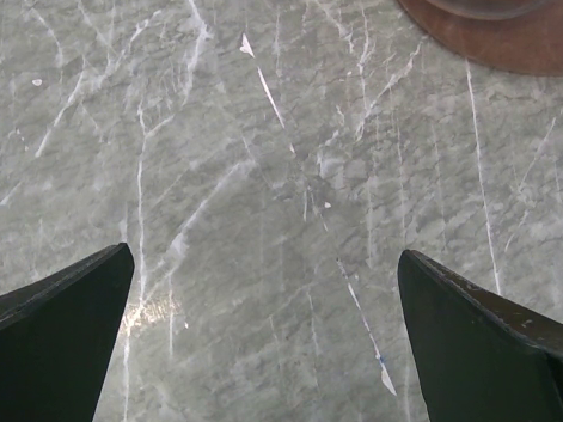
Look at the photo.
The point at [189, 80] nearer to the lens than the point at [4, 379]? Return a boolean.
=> false
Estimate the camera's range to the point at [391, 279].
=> 36.9 cm
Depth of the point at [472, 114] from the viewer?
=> 42.9 cm
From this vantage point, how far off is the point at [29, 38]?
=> 38.9 cm
